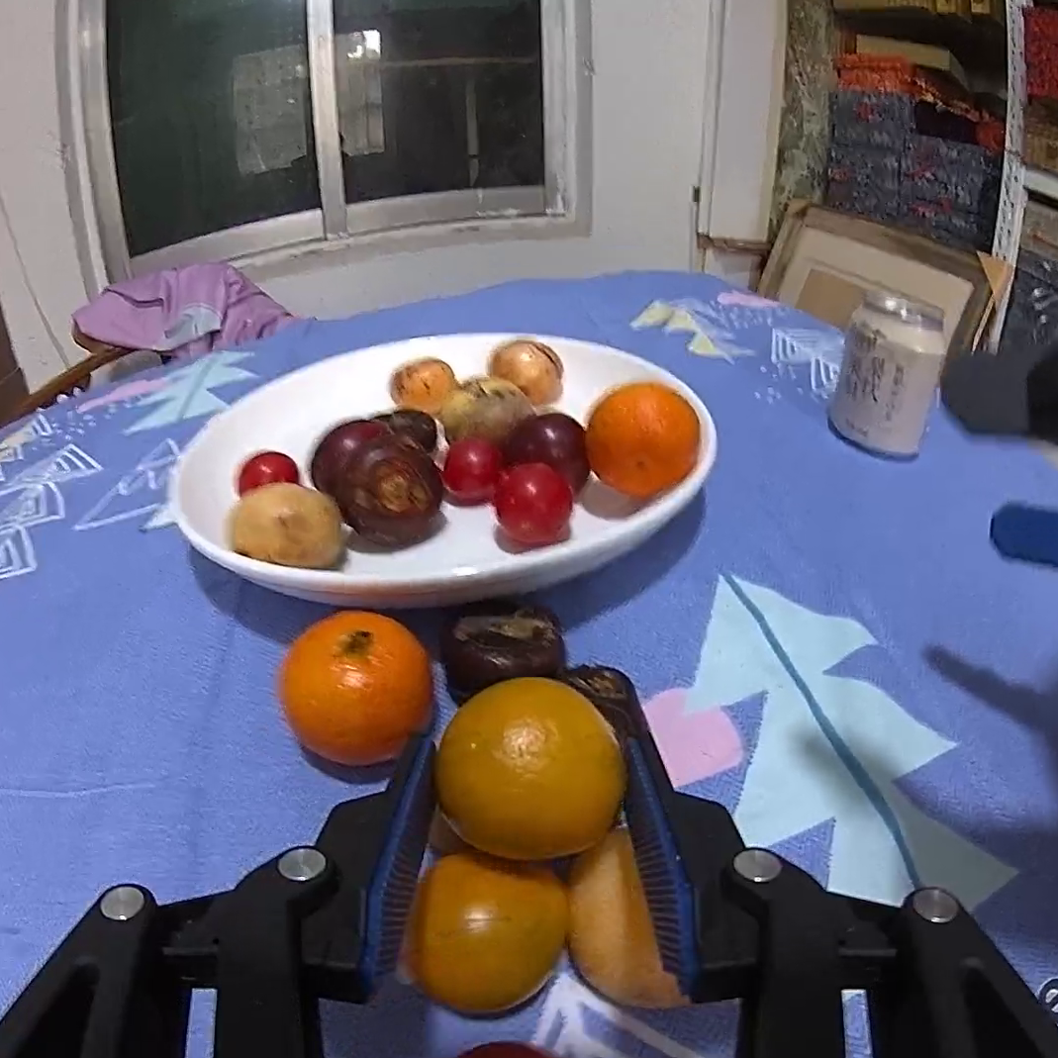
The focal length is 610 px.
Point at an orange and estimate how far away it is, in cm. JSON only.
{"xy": [357, 679], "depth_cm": 15.6}
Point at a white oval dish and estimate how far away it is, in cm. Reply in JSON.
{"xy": [495, 571], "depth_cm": 18.1}
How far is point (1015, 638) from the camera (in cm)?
20.5
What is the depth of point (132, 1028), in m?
0.044
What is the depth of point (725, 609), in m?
0.224
